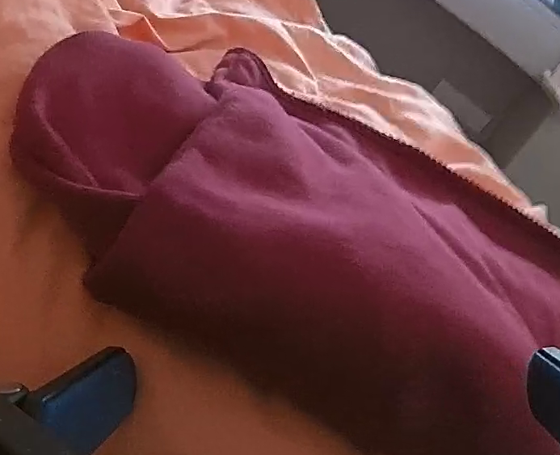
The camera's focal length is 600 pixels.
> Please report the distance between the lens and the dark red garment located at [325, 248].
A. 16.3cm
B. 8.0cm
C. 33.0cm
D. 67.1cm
A
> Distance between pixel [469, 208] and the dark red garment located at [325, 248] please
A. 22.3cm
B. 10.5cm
A
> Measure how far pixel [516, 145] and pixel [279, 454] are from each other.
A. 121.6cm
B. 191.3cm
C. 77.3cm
B
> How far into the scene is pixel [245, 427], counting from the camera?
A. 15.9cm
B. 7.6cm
A
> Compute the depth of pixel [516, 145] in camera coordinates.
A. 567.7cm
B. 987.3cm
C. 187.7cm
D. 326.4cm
C
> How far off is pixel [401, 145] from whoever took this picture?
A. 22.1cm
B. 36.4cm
B
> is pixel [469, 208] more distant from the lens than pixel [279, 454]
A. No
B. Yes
B
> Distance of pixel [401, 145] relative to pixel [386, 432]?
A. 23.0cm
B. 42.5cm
A
